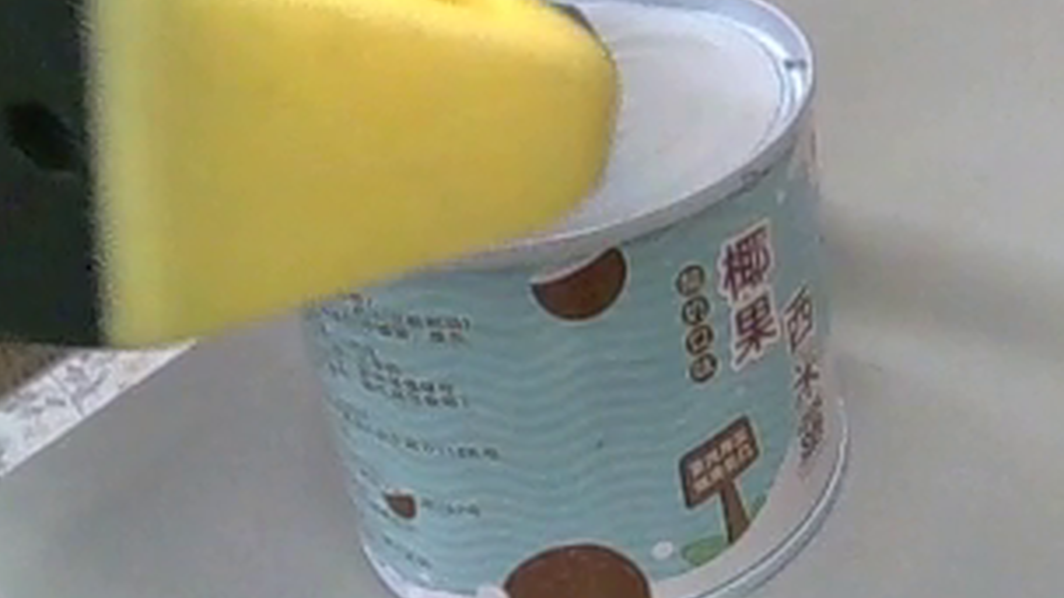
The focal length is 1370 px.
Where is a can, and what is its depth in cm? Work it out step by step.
Position in the image: (582, 414)
Endpoints: (310, 334), (823, 289)
Span in pixels = √((823 - 310)² + (334 - 289)²) = 515 px
Real span ≈ 6.6 cm
Depth = focal length × real span / span in pixels = 1370 × 6.6 / 515 = 17.6 cm
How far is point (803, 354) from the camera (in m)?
0.182
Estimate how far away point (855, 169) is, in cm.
27.3
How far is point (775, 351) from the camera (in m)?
0.174
